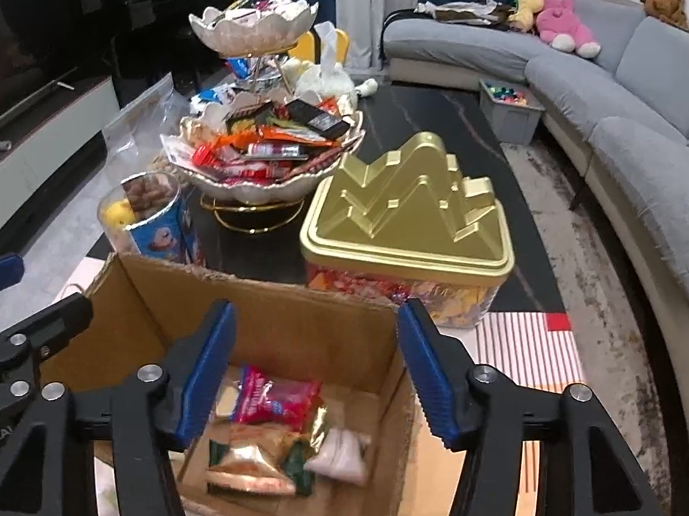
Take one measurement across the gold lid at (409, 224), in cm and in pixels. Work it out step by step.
True span ≈ 12.9 cm
Opposite edges: (403, 277), (422, 132)
Span in the image = √((422 − 403)² + (277 − 132)²) = 146 px
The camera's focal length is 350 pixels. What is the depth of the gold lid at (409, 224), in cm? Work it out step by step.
Depth = focal length × true span ÷ span in the image = 350 × 12.9 ÷ 146 = 30.9 cm
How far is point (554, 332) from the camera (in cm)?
32.7
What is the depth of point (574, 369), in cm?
28.5
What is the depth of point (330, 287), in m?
0.36
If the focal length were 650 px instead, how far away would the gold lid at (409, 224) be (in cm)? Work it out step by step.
Depth = focal length × true span ÷ span in the image = 650 × 12.9 ÷ 146 = 57.4 cm
